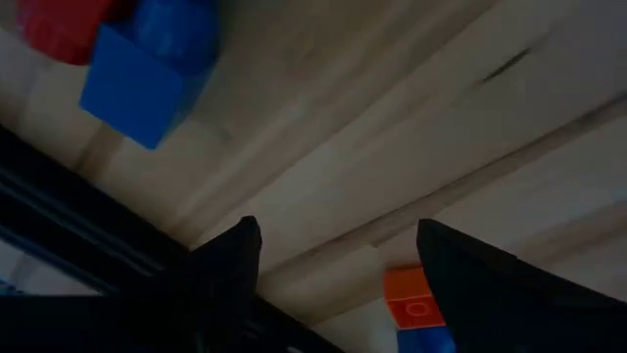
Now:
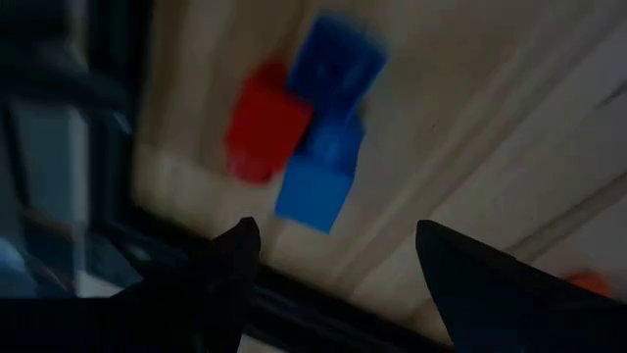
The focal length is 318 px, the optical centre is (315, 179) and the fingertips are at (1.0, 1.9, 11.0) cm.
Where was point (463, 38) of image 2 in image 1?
out of view
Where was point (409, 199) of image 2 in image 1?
[276, 137]
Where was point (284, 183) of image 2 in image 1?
[92, 68]
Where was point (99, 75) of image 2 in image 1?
out of view
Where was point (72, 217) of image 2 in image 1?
out of view
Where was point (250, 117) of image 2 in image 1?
out of view
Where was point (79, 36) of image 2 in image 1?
out of view
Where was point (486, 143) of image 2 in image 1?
[367, 90]
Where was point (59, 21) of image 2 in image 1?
out of view
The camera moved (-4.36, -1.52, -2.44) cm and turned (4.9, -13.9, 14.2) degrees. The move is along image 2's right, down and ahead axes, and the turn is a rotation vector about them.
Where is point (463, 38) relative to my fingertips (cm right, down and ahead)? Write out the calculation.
Match in image 1: out of view, so can't triangulate
Depth: about 13.1 cm
Right of the camera = (x - centre x) * depth / focal length = (463 - 315) * 13.1 / 318 = 6.1 cm
Down from the camera = (y - centre y) * depth / focal length = (38 - 179) * 13.1 / 318 = -5.8 cm
From the fingertips = (right, down, depth) - fingertips = (6.1, -5.8, 13.1) - (1.0, 1.9, 11.0) = (5.1, -7.7, 2.1) cm
Between the fingers? no
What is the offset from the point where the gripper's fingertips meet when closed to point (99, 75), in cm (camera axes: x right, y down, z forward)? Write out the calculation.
Match in image 1: out of view, so can't triangulate
Depth: about 14.7 cm
Right of the camera = (x - centre x) * depth / focal length = (99 - 315) * 14.7 / 318 = -10.0 cm
Down from the camera = (y - centre y) * depth / focal length = (75 - 179) * 14.7 / 318 = -4.8 cm
From the fingertips = (right, down, depth) - fingertips = (-10.0, -4.8, 14.7) - (1.0, 1.9, 11.0) = (-11.0, -6.7, 3.7) cm
Between the fingers? no
